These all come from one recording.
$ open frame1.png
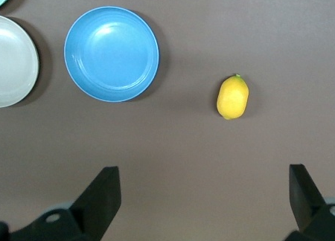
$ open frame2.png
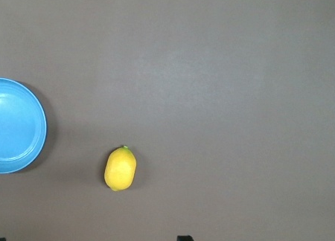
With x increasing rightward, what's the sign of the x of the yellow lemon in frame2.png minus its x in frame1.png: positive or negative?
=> negative
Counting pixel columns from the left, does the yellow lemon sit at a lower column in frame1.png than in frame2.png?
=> no
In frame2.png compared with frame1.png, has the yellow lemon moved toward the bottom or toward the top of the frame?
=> toward the bottom
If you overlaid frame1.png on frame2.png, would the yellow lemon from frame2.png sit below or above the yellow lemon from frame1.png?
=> below
